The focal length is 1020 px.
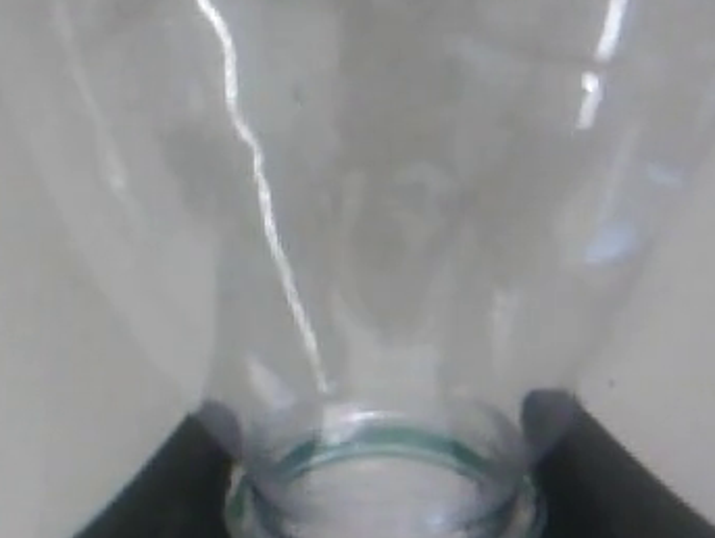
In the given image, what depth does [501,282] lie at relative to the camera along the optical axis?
14.6 cm

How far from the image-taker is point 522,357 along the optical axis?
0.152 meters

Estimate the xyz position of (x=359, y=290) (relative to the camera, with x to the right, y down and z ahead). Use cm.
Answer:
(0.0, 0.3, 14.6)

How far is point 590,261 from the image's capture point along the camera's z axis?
0.477 ft

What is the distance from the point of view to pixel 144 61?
13.0 centimetres

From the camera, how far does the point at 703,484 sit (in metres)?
0.164

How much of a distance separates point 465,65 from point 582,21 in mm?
15

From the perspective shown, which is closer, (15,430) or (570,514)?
(570,514)

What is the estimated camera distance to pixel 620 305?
149 mm

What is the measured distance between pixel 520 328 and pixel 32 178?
0.235 ft

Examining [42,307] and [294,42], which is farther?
[42,307]

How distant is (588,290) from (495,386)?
0.020 m

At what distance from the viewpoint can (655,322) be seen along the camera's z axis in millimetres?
150

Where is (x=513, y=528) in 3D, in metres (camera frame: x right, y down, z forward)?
(0.017, 0.028, 0.112)

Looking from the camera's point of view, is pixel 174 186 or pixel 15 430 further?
pixel 15 430

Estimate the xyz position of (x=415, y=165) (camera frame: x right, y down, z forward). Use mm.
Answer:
(8, -14, 138)

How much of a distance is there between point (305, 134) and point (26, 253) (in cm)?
4.4

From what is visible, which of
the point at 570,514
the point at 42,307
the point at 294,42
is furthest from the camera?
the point at 42,307

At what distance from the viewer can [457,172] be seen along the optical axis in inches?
5.46

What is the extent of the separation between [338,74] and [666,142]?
45 mm

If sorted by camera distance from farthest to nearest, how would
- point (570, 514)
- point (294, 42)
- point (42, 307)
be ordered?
1. point (42, 307)
2. point (294, 42)
3. point (570, 514)

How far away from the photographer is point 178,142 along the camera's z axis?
5.34 inches
